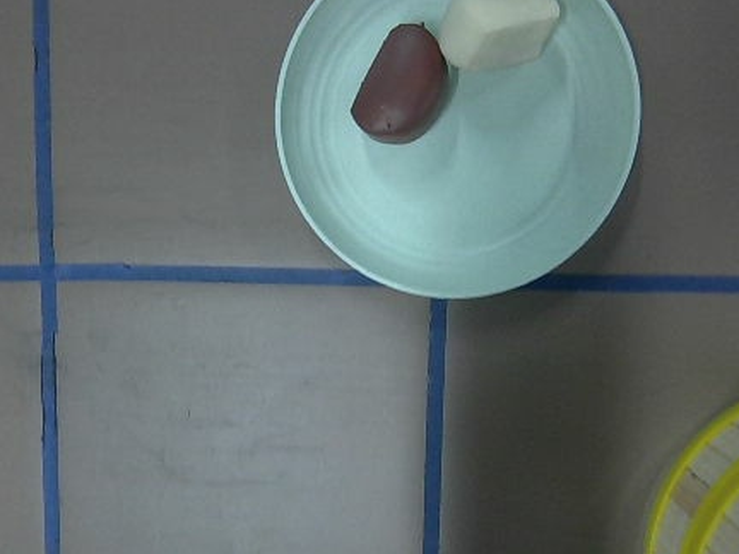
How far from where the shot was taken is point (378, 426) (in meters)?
0.480

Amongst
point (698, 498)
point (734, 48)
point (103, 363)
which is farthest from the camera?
point (103, 363)

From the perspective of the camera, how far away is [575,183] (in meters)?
0.455

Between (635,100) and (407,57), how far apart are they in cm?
12.6

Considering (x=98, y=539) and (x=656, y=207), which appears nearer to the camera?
(x=656, y=207)

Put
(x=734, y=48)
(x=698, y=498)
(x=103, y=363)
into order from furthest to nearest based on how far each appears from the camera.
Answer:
(x=103, y=363) → (x=734, y=48) → (x=698, y=498)

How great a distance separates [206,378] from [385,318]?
0.117 meters

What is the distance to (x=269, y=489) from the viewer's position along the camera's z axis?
486 millimetres

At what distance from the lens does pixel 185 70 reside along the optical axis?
47.4 cm

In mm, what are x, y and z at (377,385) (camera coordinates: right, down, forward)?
(5, 66, 479)

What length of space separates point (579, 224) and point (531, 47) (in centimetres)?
10.1

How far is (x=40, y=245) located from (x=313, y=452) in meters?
0.212

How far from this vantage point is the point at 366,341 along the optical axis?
477 mm

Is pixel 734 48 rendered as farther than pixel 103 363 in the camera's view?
No

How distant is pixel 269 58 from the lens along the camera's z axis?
1.543ft

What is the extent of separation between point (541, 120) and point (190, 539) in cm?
33.3

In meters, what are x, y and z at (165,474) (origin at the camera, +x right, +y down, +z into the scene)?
(-0.129, 0.124, 0.490)

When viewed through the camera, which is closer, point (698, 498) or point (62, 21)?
point (698, 498)

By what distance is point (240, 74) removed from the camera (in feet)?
1.549

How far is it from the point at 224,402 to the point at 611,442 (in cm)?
23.5

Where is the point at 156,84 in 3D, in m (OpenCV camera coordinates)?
(-0.127, -0.115, 0.475)

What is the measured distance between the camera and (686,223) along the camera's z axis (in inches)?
18.17

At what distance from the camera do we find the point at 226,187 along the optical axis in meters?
0.477
